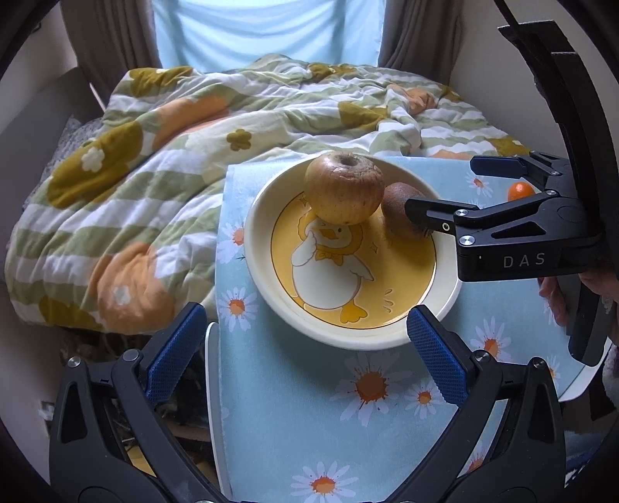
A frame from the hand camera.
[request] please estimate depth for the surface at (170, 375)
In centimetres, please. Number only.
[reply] 6.8
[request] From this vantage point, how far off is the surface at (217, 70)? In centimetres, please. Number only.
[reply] 106.4
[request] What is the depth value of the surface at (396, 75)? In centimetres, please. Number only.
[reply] 96.6
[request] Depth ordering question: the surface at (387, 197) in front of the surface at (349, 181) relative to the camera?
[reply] no
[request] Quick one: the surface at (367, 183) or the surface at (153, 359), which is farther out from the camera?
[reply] surface at (367, 183)
